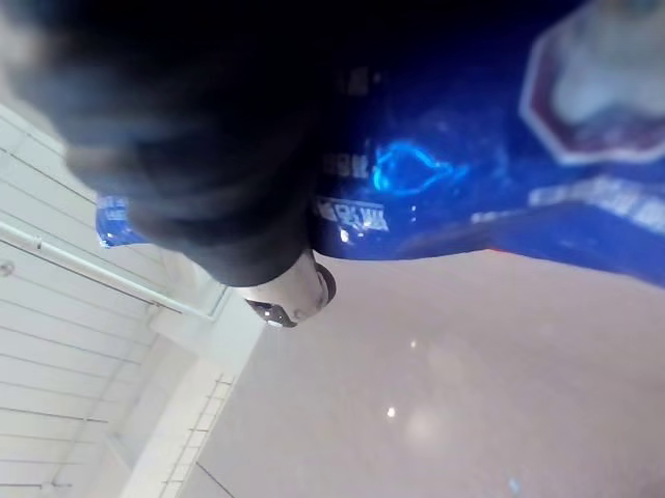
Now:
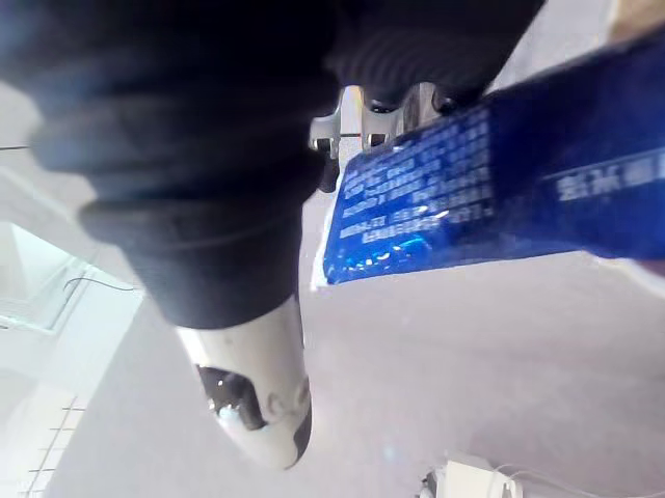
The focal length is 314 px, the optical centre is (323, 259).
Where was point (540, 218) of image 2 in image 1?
on the gripper
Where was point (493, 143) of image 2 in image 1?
on the gripper
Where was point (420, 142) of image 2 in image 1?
on the gripper
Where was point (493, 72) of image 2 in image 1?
on the gripper
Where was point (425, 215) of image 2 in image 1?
moved
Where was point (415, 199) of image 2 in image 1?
moved
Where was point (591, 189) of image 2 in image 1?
moved
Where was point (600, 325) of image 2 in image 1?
out of view
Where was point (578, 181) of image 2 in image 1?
moved
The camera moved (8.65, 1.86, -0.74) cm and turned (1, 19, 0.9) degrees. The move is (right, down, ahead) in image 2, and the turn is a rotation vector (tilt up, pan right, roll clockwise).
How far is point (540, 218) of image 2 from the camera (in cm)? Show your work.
Same point in image 1: it moves with the camera, so can't triangulate
Depth: about 6.3 cm
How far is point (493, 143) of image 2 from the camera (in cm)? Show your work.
Same point in image 1: it moves with the camera, so can't triangulate
Depth: about 7.1 cm
